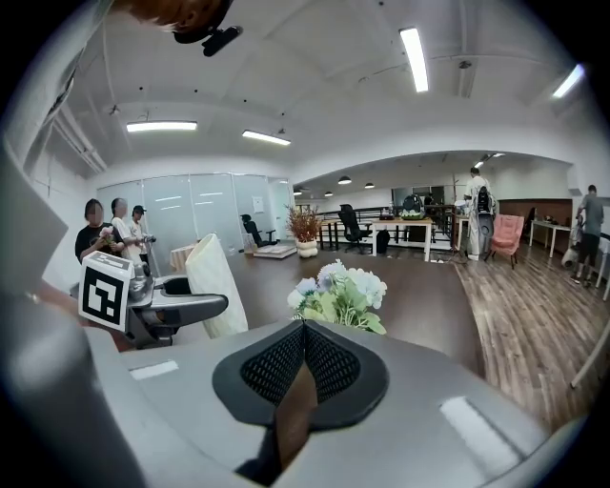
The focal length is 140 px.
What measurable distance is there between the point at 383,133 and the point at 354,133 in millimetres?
746

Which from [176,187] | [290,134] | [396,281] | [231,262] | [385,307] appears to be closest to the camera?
[385,307]

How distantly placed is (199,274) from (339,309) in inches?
8.12

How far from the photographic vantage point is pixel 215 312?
144mm

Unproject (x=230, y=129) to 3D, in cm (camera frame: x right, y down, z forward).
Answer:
(-185.5, -293.0, 270.0)

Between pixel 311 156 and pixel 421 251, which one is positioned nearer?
pixel 421 251

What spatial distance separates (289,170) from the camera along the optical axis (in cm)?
457.6

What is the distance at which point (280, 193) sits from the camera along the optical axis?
4.503 meters

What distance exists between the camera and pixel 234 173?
10.811ft

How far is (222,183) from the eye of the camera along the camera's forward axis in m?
3.100

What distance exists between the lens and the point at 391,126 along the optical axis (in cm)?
231.9

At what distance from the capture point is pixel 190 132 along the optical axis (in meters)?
2.268

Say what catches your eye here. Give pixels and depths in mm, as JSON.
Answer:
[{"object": "flowers", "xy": [342, 292], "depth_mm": 216}, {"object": "vase", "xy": [218, 285], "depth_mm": 177}]

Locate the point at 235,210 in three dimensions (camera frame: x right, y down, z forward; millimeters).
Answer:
(-1781, -973, 3405)

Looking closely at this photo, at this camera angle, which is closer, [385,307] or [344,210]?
[385,307]

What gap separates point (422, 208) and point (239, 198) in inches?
154.70

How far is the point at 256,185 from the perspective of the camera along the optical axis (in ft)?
12.363

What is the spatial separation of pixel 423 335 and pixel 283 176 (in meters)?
5.015
